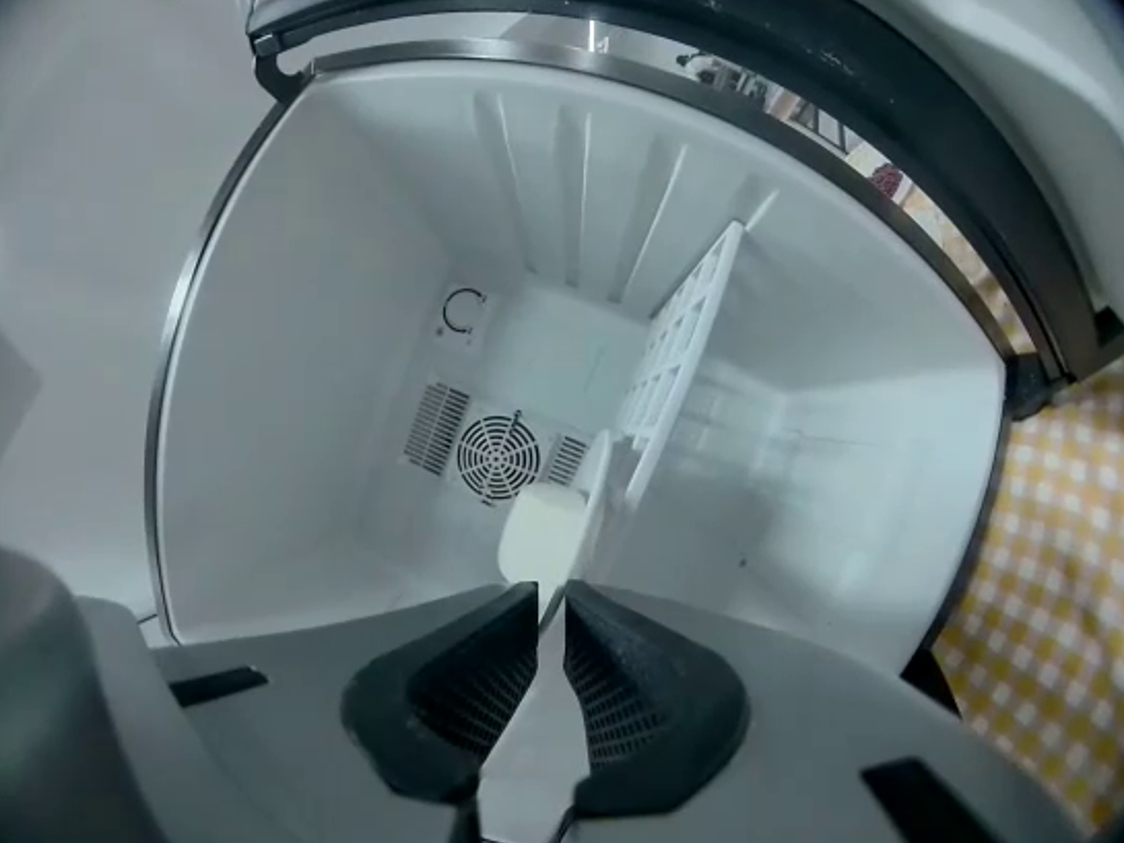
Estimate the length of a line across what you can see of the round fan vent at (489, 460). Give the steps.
True size ≈ 8.4 cm
Edges: (461, 475), (536, 438)
Apparent size = √((536 - 461)² + (475 - 438)²) = 84 px
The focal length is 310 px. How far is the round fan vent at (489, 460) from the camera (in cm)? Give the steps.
Depth = focal length × true size / apparent size = 310 × 8.4 / 84 = 31.0 cm
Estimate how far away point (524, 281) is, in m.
0.28
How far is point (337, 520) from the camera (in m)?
0.28
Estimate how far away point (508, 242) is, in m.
0.22
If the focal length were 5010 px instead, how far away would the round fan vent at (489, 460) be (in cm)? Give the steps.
Depth = focal length × true size / apparent size = 5010 × 8.4 / 84 = 501.0 cm
